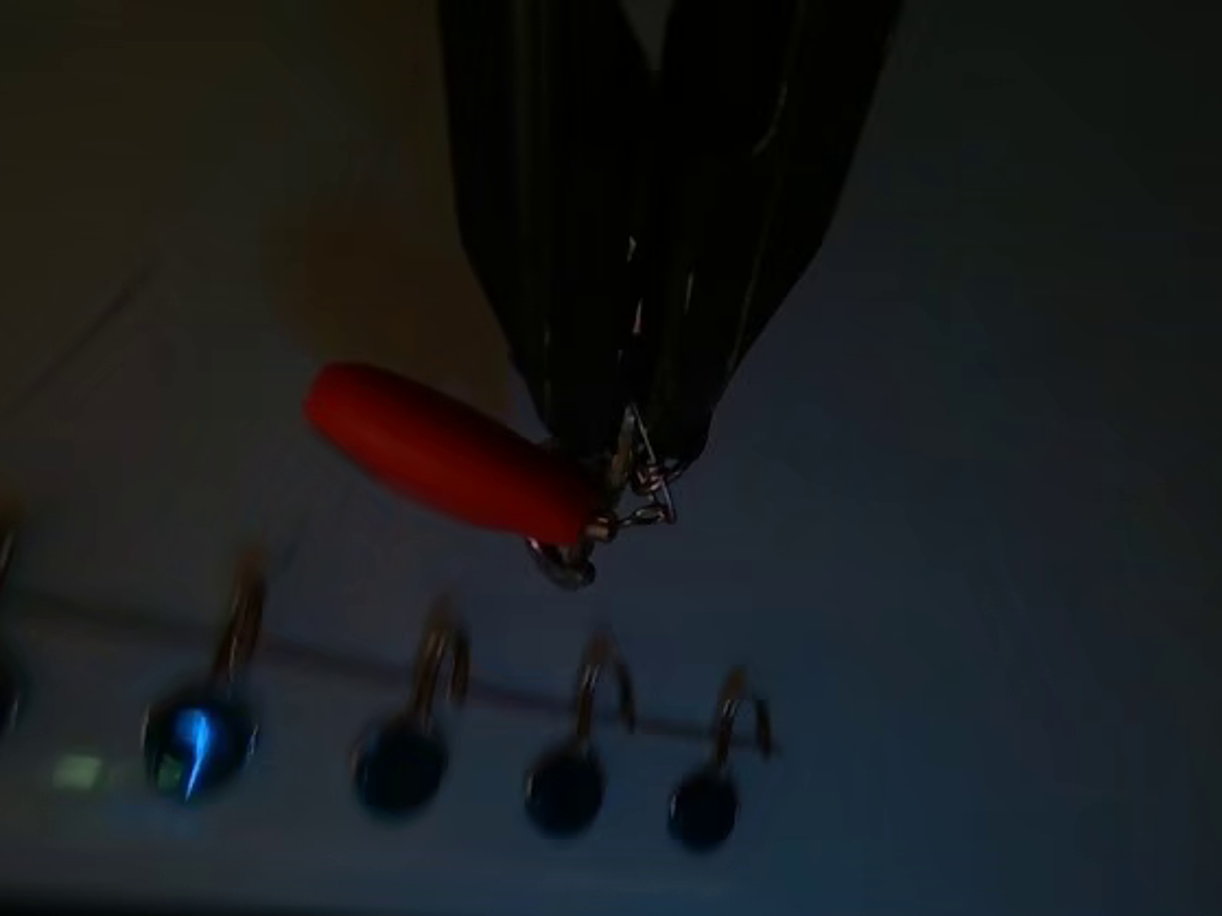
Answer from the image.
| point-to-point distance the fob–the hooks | 76 mm |
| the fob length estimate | 43 mm |
